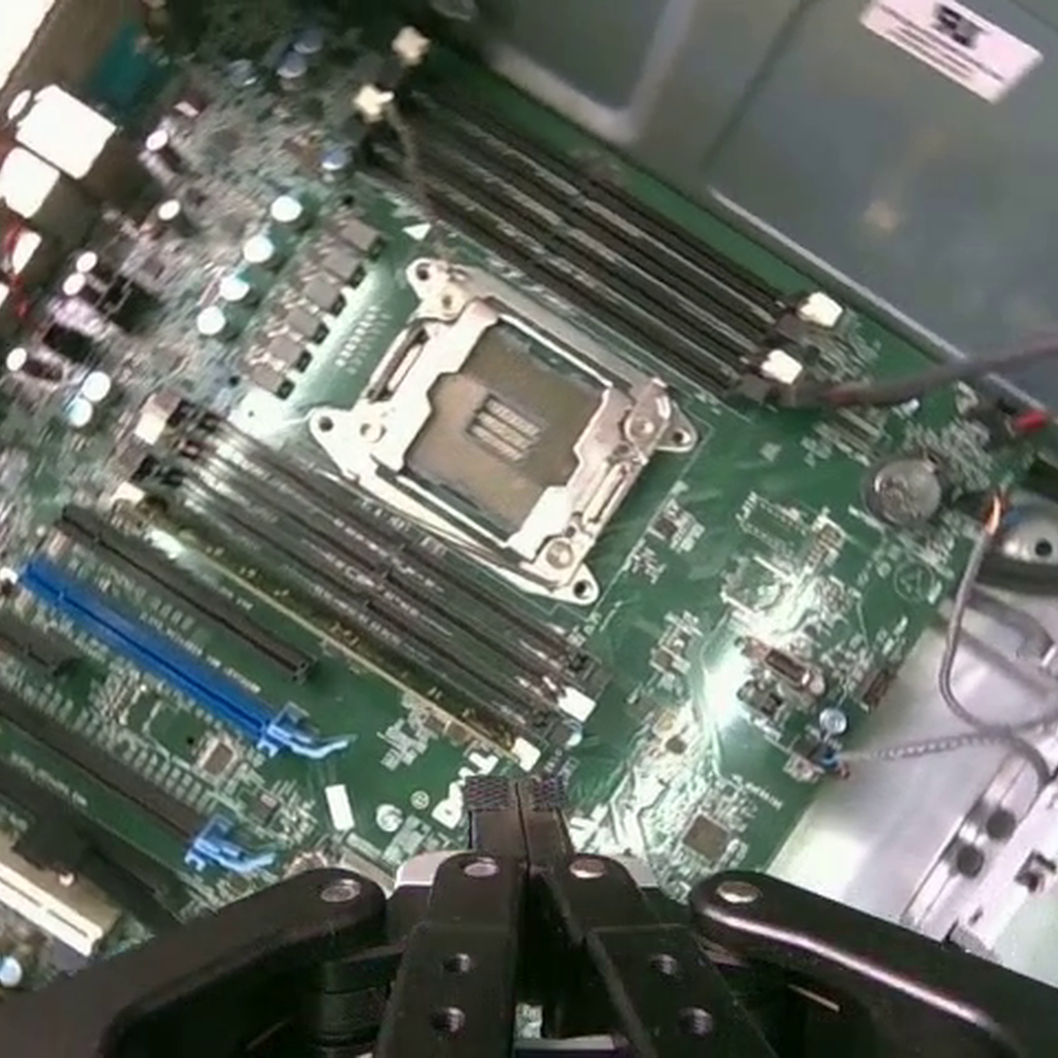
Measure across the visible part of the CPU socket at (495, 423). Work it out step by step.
Physical span ≈ 8.4 cm
Endpoints: (387, 355), (620, 503)
Span in pixels = √((620 - 387)² + (503 - 355)²) = 276 px
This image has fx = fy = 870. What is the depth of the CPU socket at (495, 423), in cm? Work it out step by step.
Depth = focal length × physical span / span in pixels = 870 × 8.4 / 276 = 26.5 cm
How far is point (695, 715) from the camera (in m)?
0.269
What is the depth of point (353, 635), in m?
0.270
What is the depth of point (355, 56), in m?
0.270
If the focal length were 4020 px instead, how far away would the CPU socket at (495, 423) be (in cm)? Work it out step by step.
Depth = focal length × physical span / span in pixels = 4020 × 8.4 / 276 = 122.3 cm
